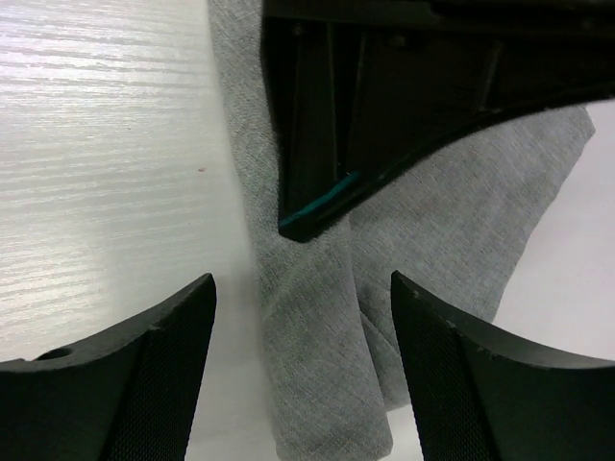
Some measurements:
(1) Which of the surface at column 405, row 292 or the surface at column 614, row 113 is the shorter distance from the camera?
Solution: the surface at column 405, row 292
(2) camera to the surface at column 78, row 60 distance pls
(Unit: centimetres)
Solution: approx. 13.7 cm
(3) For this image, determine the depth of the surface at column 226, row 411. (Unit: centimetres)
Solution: approx. 17.1 cm
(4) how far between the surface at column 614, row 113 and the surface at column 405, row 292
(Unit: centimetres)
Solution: approx. 23.0 cm
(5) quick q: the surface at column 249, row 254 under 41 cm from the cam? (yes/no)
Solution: yes
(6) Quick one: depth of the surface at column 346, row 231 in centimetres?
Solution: approx. 17.2 cm
